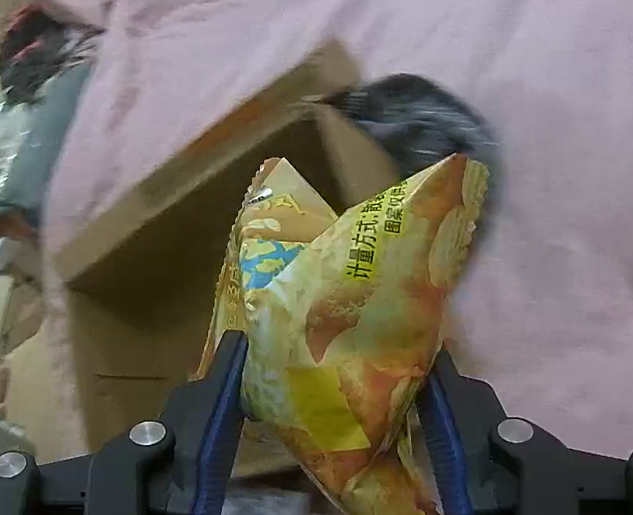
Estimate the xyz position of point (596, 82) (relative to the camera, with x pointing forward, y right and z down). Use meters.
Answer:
(0.308, 0.216, -0.131)

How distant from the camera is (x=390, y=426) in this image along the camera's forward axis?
0.091 meters

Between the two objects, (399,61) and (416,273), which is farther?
(399,61)

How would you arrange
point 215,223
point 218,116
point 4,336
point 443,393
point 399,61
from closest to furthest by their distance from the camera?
point 443,393, point 215,223, point 399,61, point 218,116, point 4,336

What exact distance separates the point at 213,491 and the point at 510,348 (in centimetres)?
24.8

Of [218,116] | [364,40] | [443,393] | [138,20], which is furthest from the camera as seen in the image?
[138,20]

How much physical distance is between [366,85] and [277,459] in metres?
0.290

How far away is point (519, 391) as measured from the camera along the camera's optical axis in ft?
0.860

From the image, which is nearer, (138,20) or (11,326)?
(138,20)

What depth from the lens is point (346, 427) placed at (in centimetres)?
9.0

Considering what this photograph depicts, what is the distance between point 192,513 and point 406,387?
47mm

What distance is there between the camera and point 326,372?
9.1 cm

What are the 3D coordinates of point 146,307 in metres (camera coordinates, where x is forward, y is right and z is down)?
(0.453, -0.167, 0.051)

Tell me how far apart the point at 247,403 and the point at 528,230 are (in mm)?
266

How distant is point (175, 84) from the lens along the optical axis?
0.757m

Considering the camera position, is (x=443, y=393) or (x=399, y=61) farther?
(x=399, y=61)

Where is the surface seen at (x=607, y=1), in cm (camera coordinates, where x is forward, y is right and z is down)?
(32.5, 25.9, -22.3)

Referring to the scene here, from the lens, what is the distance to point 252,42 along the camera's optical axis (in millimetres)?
758

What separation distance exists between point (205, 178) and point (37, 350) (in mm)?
2122

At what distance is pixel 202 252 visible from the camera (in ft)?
1.310

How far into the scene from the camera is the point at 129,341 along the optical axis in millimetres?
419

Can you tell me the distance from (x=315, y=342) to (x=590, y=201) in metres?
0.267

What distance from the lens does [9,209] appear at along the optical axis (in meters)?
0.582
